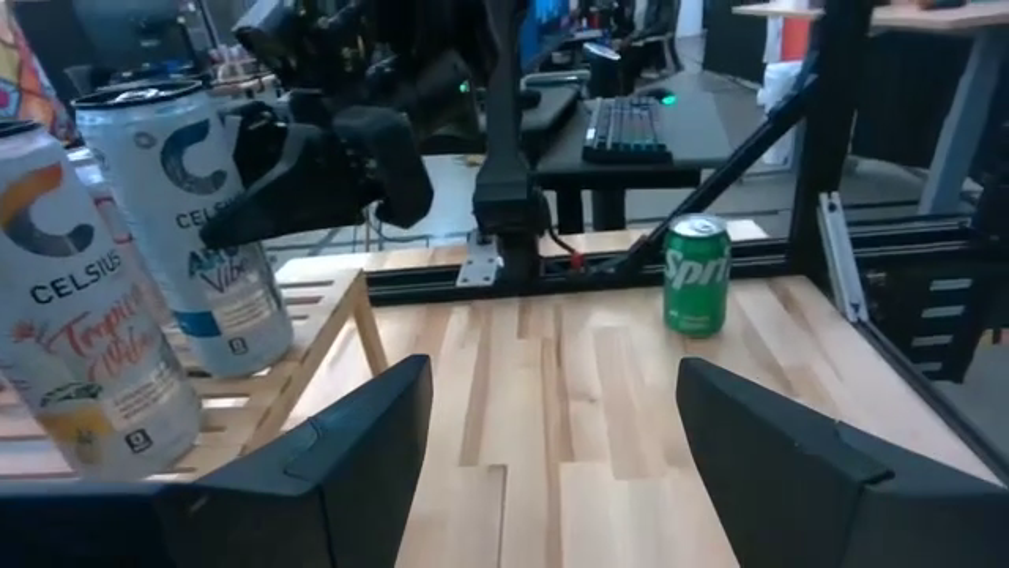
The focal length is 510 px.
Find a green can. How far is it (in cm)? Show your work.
Location: (699, 245)
Endpoints: (695, 337), (699, 215)
Span in the image = √((699 − 695)² + (337 − 215)²) = 122 px
Actual span ≈ 13.0 cm
Distance = focal length × actual span ÷ span in the image = 510 × 13.0 ÷ 122 = 54.3 cm
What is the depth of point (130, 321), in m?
0.22
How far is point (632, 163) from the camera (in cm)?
91.6
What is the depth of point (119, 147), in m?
0.22
